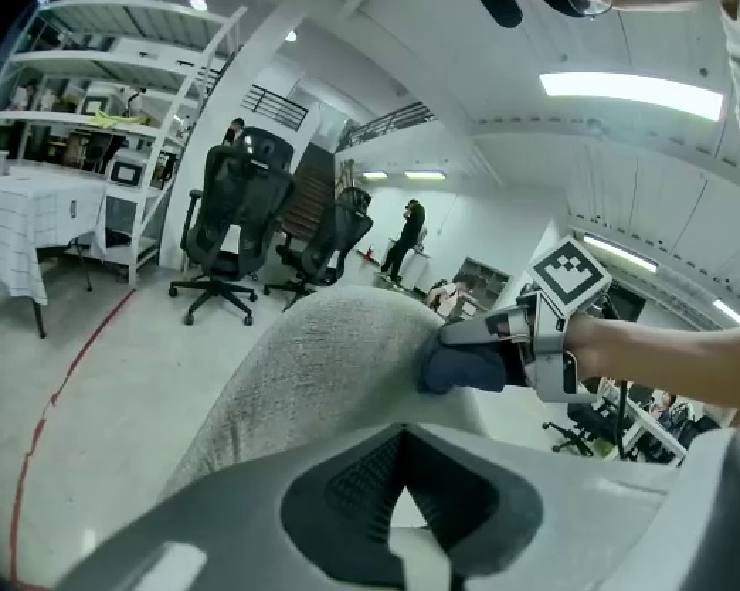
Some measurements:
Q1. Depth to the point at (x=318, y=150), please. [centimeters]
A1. 611.9 centimeters

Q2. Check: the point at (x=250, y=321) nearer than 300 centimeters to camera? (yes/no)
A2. yes

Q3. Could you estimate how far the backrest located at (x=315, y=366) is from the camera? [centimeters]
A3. 20.2 centimeters

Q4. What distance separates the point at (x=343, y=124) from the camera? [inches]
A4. 258.1 inches

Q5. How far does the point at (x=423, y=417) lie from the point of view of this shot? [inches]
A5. 10.9 inches

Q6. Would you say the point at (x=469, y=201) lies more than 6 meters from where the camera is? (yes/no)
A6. no

